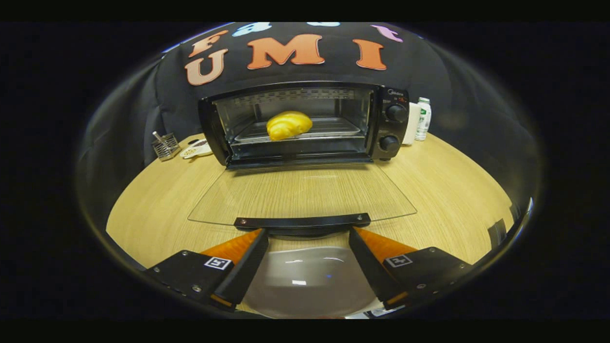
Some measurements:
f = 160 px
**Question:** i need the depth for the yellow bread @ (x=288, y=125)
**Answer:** About 0.243 m

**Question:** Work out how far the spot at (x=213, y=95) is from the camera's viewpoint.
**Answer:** About 0.207 m

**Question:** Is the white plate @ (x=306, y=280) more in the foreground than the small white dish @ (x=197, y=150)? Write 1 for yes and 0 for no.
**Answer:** 1

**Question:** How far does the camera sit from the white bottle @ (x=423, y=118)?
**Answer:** About 0.392 m

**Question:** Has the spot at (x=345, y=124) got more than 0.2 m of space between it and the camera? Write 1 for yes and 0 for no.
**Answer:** 1

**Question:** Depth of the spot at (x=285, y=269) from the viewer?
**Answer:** About 0.134 m

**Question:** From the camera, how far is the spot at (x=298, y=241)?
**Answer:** About 0.168 m

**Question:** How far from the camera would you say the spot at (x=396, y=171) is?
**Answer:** About 0.272 m

